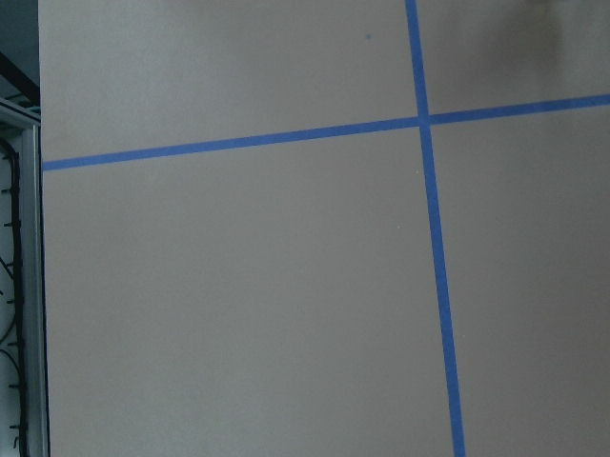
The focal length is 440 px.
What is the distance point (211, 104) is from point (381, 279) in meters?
0.247

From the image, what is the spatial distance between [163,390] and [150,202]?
0.191m

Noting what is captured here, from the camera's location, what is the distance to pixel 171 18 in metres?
0.469

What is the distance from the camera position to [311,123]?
17.27 inches

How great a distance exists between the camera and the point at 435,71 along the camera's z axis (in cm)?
42.4

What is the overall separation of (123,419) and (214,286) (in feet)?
0.539

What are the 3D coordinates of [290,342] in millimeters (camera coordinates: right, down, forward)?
(-14, 108, 427)

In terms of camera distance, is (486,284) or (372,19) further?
(372,19)

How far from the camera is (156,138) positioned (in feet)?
1.515

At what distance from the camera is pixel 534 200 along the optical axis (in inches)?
15.88

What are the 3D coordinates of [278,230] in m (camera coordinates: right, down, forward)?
(-0.026, 0.001, 0.436)

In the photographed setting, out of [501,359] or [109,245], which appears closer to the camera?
[501,359]

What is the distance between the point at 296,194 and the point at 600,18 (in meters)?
0.326

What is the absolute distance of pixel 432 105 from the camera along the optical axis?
1.386 feet

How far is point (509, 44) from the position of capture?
41.6 centimetres

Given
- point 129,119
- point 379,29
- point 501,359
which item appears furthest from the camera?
point 129,119

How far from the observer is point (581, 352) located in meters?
0.389

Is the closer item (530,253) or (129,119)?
(530,253)

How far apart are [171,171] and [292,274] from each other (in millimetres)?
165

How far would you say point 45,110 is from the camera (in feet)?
1.583

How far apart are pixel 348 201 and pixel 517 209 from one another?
0.506 ft

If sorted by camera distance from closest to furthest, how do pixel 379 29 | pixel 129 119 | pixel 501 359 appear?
1. pixel 501 359
2. pixel 379 29
3. pixel 129 119

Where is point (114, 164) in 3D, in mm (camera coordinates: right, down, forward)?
(-201, -70, 467)
